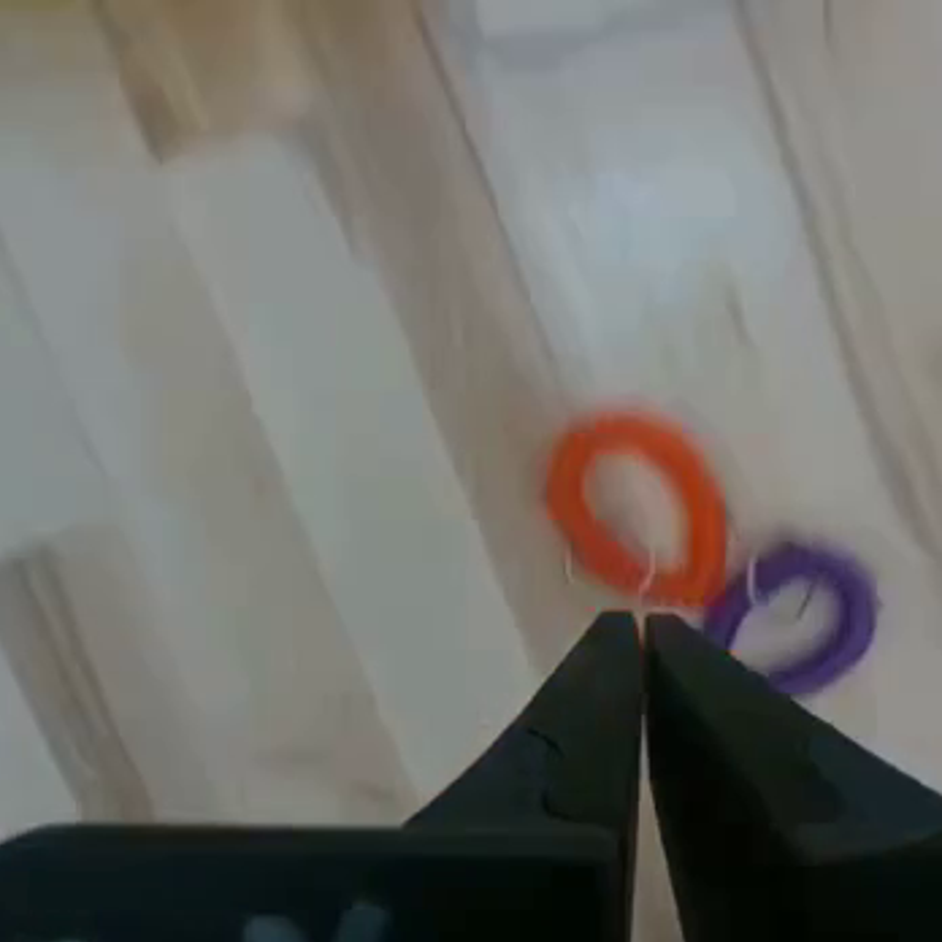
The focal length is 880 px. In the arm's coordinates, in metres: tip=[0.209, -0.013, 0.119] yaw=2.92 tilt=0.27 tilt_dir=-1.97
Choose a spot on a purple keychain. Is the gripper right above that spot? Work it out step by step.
Purple keychain: at (797, 610)
Going straight down, the gripper lands at: (572, 518)
Gap right in the picture ≈ 0.064 m
Gap up in the picture ≈ -0.026 m
Picture right, in the arm's axes = (cos(yaw), sin(yaw)) = (cos(2.92), sin(2.92)) = (-0.976, 0.220)
Picture up, in the arm's axes = (-sin(yaw), cos(yaw)) = (-0.220, -0.976)
Move = gap right × picture right + gap up × picture up = 0.064 × (-0.976, 0.220) + (-0.026) × (-0.220, -0.976) = (-0.057, 0.039) m
New position = tip + move = (0.209, -0.013) + (-0.057, 0.039) = (0.152, 0.026) m
Length of the move = √((-0.057)² + 0.039²) = 0.069 m
Lined up (within 0.02 m)? 0.069 ≥ 0.02, so no
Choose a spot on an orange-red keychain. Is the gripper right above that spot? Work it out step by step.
Orange-red keychain: at (637, 507)
Going straight down, the gripper lands at: (572, 518)
Gap right in the picture ≈ 0.018 m
Gap up in the picture ≈ 0.002 m
Picture right, in the arm's axes = (cos(yaw), sin(yaw)) = (cos(2.92), sin(2.92)) = (-0.976, 0.220)
Picture up, in the arm's axes = (-sin(yaw), cos(yaw)) = (-0.220, -0.976)
Move = gap right × picture right + gap up × picture up = 0.018 × (-0.976, 0.220) + 0.002 × (-0.220, -0.976) = (-0.018, 0.002) m
New position = tip + move = (0.209, -0.013) + (-0.018, 0.002) = (0.191, -0.011) m
Length of the move = √((-0.018)² + 0.002²) = 0.018 m
Lined up (within 0.02 m)? 0.018 < 0.02, so yes
